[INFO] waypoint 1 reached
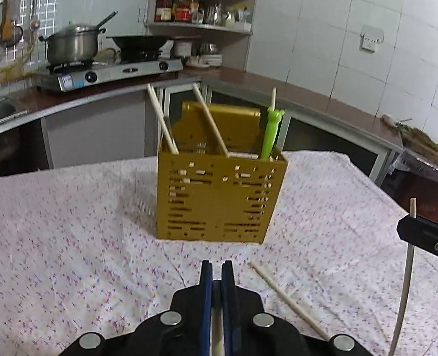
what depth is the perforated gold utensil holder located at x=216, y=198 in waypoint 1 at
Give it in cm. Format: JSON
{"answer_cm": 31.7}
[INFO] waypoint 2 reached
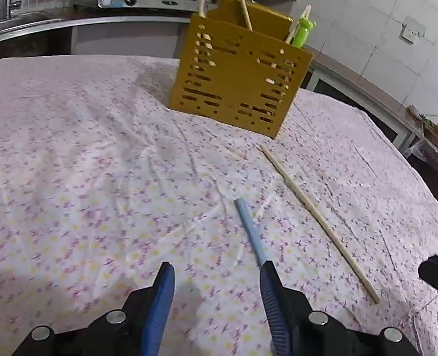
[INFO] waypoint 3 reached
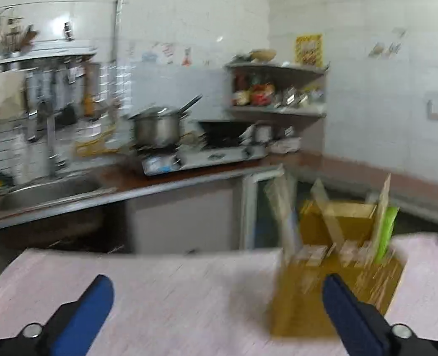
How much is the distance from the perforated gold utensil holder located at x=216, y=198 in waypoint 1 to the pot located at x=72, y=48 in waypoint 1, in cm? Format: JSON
{"answer_cm": 103.5}
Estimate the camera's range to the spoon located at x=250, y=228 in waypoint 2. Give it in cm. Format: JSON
{"answer_cm": 21.6}
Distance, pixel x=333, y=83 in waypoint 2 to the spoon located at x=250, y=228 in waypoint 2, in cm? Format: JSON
{"answer_cm": 111.3}
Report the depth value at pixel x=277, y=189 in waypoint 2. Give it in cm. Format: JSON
{"answer_cm": 27.1}
